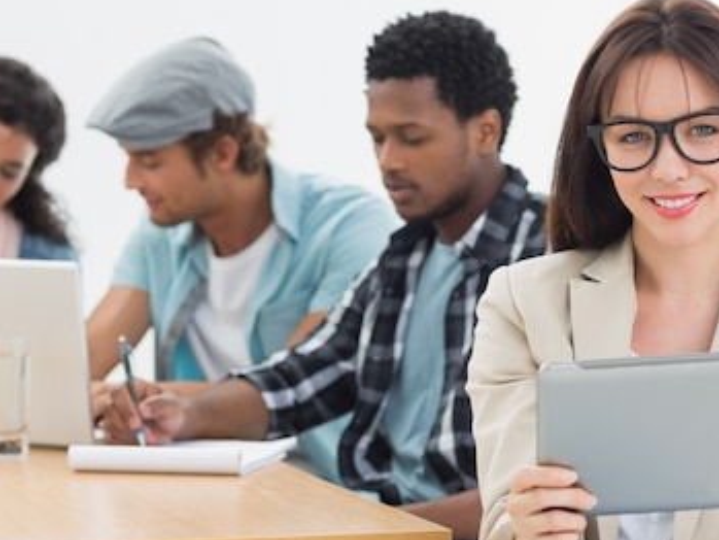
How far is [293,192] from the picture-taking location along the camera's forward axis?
354 centimetres

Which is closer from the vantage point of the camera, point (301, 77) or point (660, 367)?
point (660, 367)

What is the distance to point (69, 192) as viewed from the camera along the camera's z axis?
15.7 ft

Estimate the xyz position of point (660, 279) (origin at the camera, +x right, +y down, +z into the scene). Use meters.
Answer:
(0.34, 0.01, 2.04)

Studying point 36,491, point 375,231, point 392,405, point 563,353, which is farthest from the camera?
point 375,231

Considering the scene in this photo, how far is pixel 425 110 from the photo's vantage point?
2.83 meters

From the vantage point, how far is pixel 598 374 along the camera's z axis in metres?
1.64

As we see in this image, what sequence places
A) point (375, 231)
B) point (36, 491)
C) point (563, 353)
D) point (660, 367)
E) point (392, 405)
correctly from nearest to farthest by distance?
point (660, 367) → point (563, 353) → point (36, 491) → point (392, 405) → point (375, 231)

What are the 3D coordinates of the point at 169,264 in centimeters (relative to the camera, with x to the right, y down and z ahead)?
(-39, -1, 370)

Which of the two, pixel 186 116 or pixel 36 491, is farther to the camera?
pixel 186 116

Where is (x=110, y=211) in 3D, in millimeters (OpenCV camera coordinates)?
(-661, -156, 4826)

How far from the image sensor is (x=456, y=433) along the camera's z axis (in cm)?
260

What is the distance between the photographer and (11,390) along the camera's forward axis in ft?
8.56

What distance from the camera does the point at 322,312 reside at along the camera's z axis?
11.1 ft

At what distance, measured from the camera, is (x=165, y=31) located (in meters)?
4.83

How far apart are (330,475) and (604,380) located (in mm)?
1696

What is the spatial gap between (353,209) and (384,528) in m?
1.52

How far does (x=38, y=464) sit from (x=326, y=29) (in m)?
2.64

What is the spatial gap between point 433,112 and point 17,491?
3.00 ft

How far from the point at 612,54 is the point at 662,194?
0.17 m

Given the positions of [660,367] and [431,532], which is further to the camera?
[431,532]

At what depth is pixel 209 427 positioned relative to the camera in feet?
9.10

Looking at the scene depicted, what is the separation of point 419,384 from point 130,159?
1.00 m
